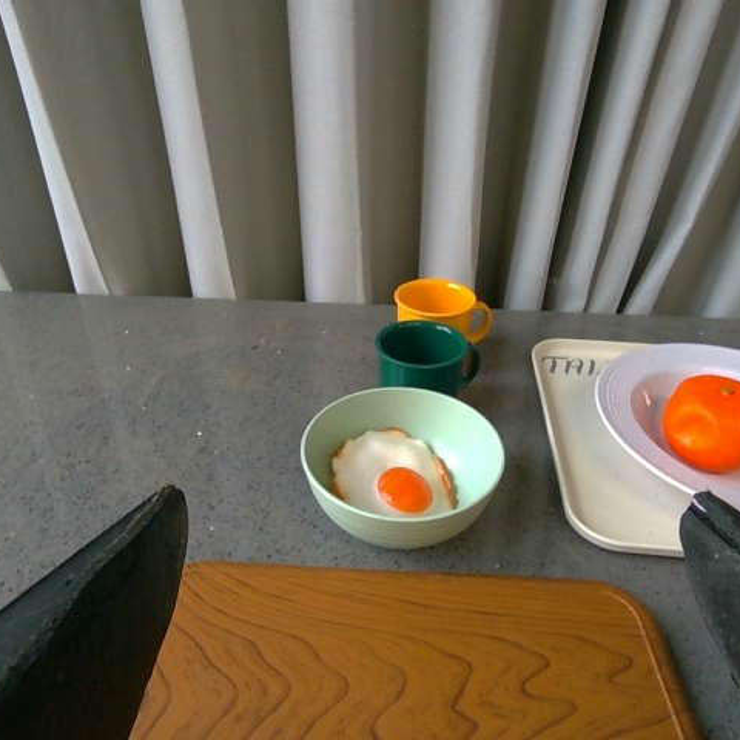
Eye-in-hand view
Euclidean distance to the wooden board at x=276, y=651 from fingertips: 250 mm
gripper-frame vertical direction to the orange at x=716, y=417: down
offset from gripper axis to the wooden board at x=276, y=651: left 58 mm / down 209 mm
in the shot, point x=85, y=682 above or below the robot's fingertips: below
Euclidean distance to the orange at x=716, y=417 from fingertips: 394 mm
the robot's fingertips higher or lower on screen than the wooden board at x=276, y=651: higher
